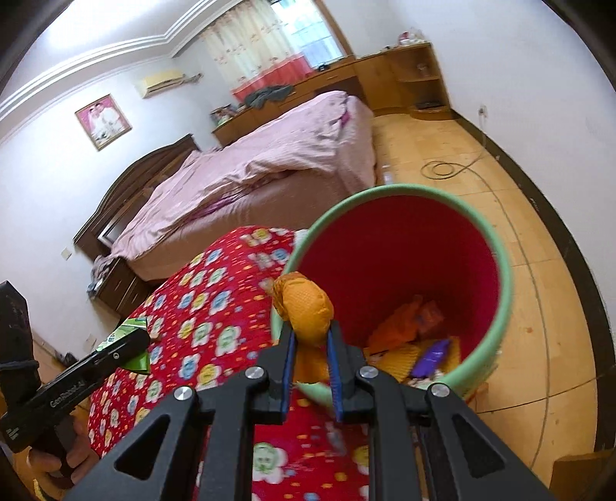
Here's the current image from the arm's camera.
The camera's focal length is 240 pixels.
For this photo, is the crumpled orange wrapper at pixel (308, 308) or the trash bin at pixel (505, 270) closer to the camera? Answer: the crumpled orange wrapper
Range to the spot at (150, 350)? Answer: 32.1 cm
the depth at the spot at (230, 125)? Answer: 295.6 cm
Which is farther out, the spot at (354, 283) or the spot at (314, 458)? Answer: the spot at (354, 283)
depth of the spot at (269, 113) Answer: 269.3 cm
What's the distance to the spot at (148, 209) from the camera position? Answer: 182.1 cm
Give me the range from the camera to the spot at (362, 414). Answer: 6.4 cm
